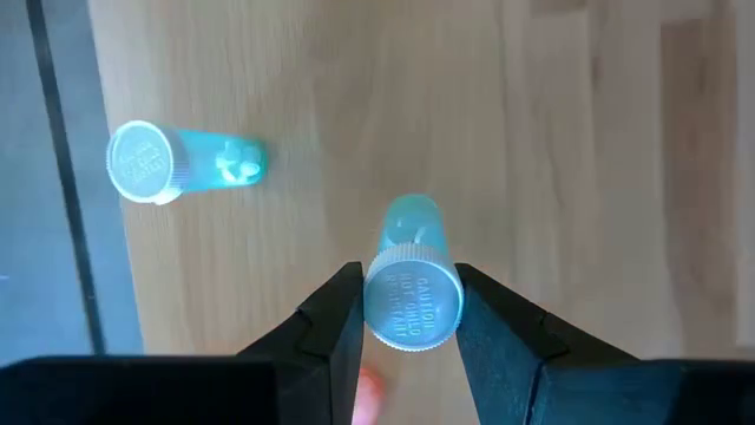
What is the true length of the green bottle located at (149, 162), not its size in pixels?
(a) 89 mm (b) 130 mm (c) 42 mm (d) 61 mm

(d)

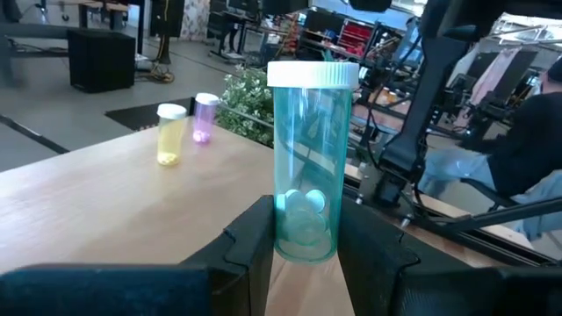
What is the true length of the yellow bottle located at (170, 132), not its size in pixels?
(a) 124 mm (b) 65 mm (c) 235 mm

(b)

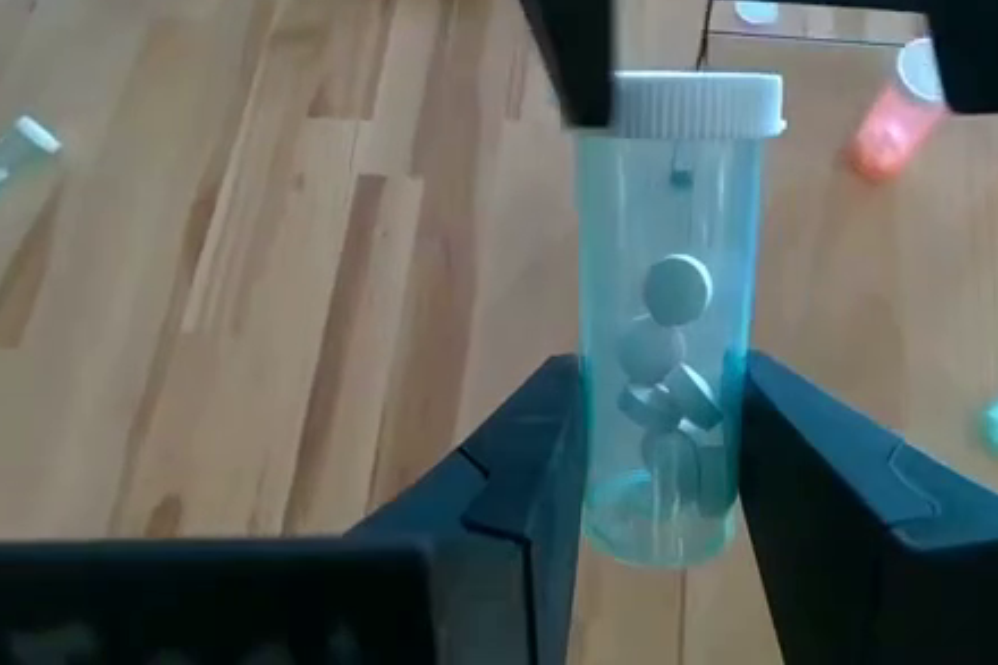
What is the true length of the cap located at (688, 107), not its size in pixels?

20 mm

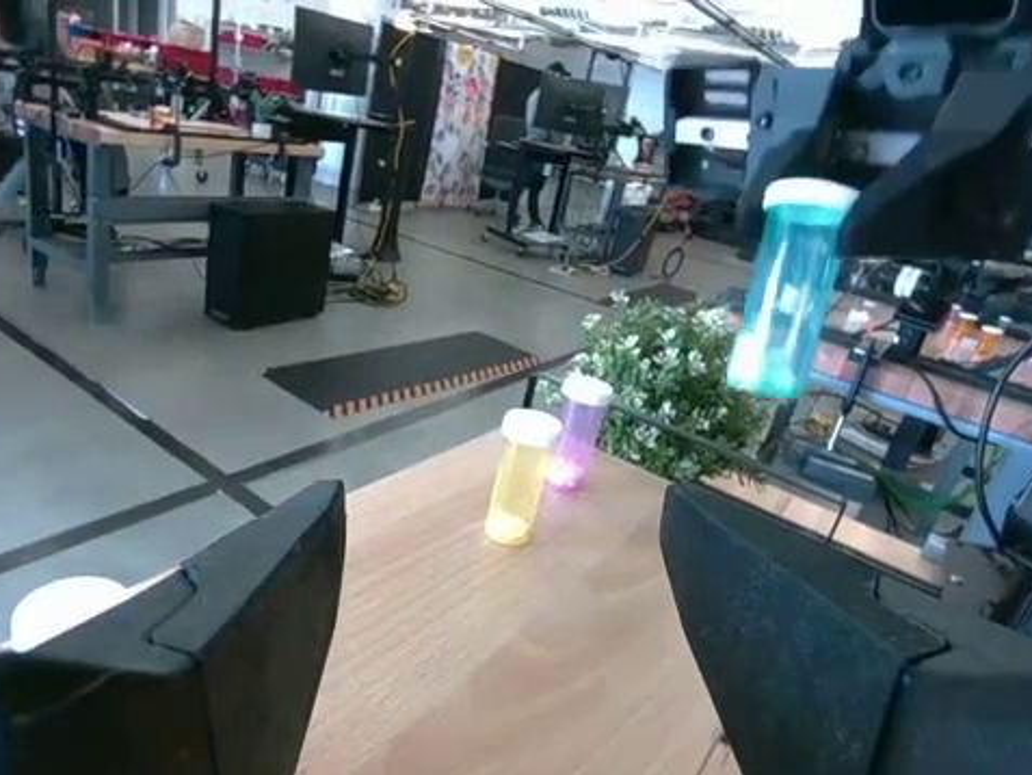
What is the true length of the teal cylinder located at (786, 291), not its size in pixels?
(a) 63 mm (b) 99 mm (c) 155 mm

(a)

